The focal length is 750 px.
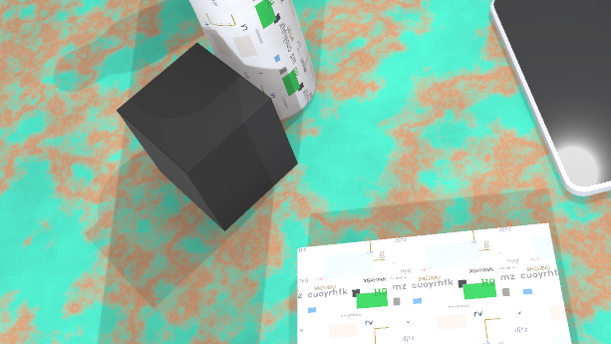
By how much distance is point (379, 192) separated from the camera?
1.416ft

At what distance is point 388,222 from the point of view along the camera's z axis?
16.54 inches

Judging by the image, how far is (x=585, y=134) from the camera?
16.29 inches

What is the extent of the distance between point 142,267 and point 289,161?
0.11 m

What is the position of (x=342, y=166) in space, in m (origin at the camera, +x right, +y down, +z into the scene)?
(0.022, -0.004, 0.447)

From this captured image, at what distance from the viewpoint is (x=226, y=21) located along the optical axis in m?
0.40

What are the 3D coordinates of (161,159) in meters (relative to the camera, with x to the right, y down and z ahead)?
(-0.080, -0.007, 0.418)

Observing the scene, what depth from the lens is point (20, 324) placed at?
436 mm

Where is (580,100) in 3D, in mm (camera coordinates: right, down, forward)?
(157, -41, 426)

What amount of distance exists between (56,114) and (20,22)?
10.5 cm

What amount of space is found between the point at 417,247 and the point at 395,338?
50 millimetres

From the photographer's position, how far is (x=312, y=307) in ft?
1.25

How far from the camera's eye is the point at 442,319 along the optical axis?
36.2cm

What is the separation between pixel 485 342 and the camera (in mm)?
352

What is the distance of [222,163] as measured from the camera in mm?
401
